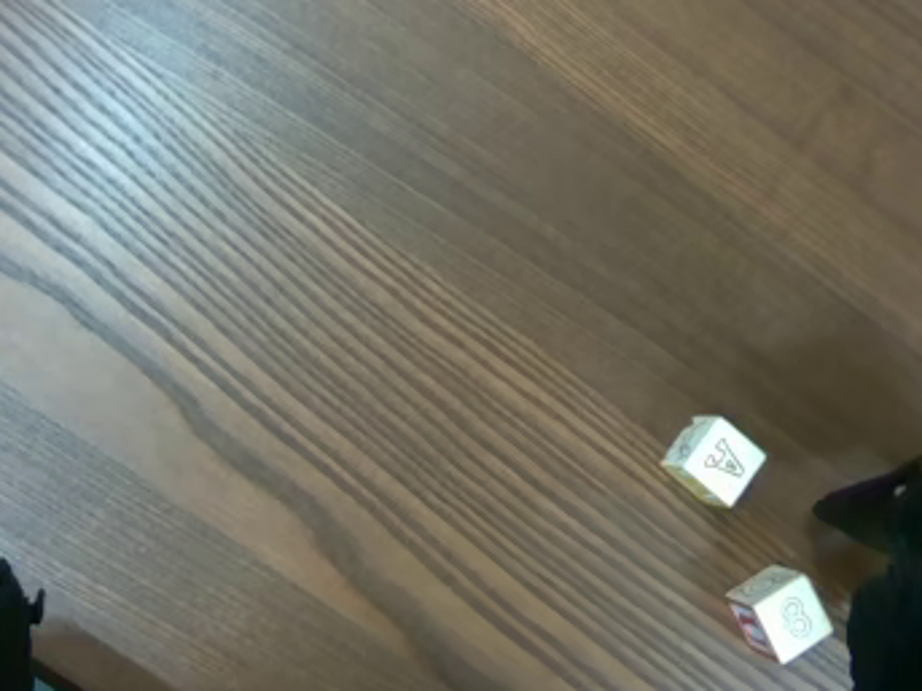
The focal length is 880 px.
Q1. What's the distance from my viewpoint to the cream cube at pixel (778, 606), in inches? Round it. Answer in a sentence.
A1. The camera sees the cream cube at pixel (778, 606) at a depth of 15 inches.

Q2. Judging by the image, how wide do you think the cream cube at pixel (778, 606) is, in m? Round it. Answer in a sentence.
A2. The real-world width of the cream cube at pixel (778, 606) is close to 0.04 meters.

